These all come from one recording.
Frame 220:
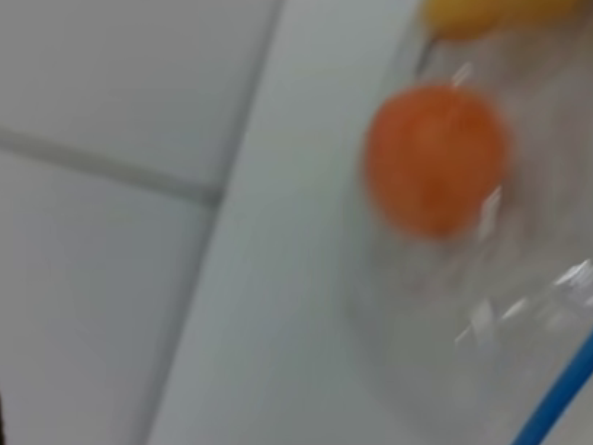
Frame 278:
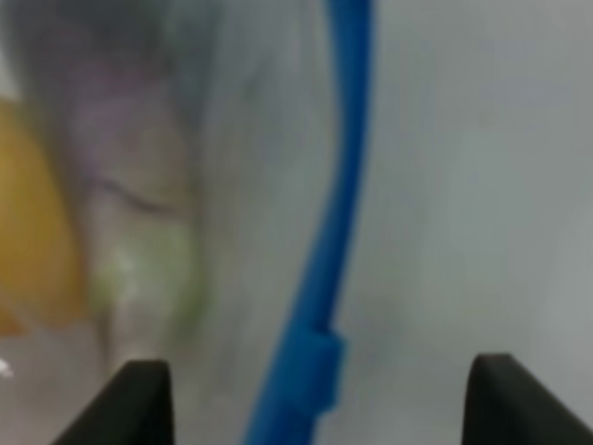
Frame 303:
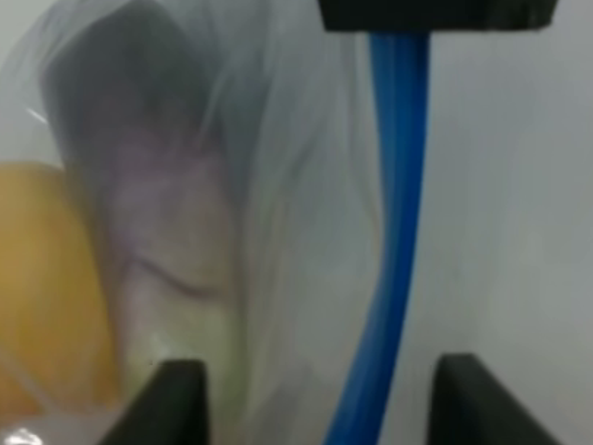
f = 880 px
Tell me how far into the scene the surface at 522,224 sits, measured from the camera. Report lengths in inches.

Around 7.7 in

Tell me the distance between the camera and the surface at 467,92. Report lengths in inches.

Around 8.4 in

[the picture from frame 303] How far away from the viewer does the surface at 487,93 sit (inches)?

Around 8.2 in

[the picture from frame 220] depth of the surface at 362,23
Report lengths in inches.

Around 20.7 in

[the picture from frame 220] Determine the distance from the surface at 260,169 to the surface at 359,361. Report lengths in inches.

Around 5.6 in

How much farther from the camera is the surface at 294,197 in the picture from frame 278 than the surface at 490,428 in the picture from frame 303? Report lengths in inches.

5.1 in

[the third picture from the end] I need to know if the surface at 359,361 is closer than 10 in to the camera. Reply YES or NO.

NO

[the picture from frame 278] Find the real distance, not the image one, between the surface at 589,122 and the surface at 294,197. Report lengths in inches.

Around 3.0 in

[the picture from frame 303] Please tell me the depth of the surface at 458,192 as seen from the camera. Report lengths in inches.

Around 8.2 in

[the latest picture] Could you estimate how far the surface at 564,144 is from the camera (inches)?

Around 7.7 in

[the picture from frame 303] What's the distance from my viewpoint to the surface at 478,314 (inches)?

Around 7.9 in

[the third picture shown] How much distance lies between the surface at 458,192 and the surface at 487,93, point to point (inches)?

Around 1.0 in

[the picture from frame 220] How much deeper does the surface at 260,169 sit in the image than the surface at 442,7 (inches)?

Around 6.1 in

